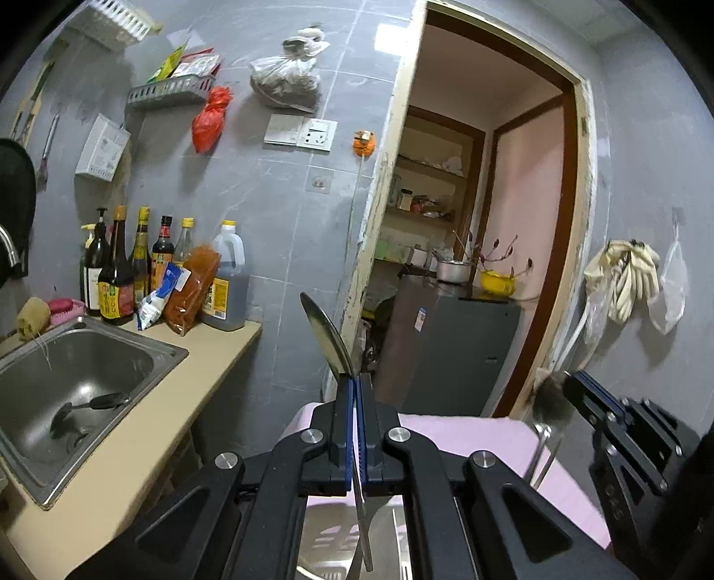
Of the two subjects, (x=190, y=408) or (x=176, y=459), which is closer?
(x=190, y=408)

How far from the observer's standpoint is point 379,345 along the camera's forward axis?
1715mm

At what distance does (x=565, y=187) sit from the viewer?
28.43 inches

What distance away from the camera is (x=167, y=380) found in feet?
1.20

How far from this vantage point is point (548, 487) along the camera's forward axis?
29.0cm

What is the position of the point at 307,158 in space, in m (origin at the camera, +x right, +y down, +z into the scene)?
(-0.112, -0.373, 0.590)

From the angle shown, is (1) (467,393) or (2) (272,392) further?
(1) (467,393)

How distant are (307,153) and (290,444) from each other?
2.201 feet

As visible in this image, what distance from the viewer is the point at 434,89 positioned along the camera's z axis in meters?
1.51

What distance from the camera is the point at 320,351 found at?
73.3 centimetres

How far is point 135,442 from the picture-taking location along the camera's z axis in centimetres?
22.8

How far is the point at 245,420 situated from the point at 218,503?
849 mm

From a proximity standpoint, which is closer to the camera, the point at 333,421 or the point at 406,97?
the point at 333,421

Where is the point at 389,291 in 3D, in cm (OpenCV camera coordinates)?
(26.7, -14.5, 198.2)

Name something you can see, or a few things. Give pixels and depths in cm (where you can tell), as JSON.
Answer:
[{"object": "steel sink", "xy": [67, 393]}, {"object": "steel spoon", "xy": [327, 339], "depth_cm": 12.8}, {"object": "beige counter", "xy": [147, 428], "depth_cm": 25.8}, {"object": "pink table", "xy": [469, 433], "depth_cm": 41.9}, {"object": "open doorway", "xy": [469, 250], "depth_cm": 183.1}, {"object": "grey fridge", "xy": [451, 353], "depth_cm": 115.4}]

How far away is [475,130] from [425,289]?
1486 millimetres

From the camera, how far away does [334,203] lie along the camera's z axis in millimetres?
629

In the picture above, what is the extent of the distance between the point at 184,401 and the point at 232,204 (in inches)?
19.37
